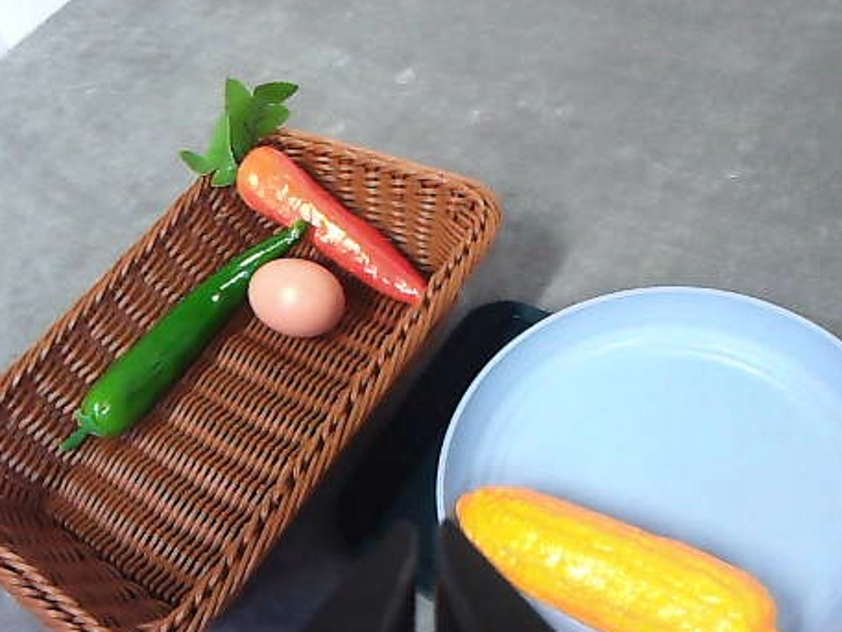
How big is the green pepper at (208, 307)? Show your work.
Physical span ≈ 17.7 cm
Edge pixels: (66, 450), (292, 224)
Span in the image = √((292 - 66)² + (450 - 224)²) = 320 px
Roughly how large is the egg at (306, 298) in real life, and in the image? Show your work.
Physical span ≈ 5.4 cm
Edge pixels: (248, 298), (344, 298)
Span in the image = 344 - 248 = 96 px
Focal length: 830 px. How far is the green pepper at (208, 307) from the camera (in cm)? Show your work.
Depth = focal length · physical span / span in the image = 830 · 17.7 / 320 = 45.9 cm
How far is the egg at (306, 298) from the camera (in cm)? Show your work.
Depth = focal length · physical span / span in the image = 830 · 5.4 / 96 = 46.7 cm
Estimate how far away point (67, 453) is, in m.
0.47
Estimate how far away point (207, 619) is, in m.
0.34
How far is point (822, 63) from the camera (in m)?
0.54
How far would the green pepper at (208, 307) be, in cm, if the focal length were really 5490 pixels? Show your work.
Depth = focal length · physical span / span in the image = 5490 · 17.7 / 320 = 303.7 cm
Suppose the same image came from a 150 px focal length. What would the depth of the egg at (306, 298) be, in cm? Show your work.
Depth = focal length · physical span / span in the image = 150 · 5.4 / 96 = 8.4 cm
